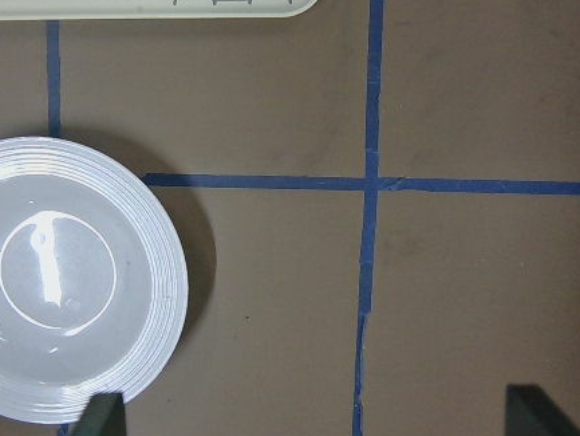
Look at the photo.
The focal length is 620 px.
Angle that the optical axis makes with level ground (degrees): 78
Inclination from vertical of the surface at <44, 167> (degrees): 73
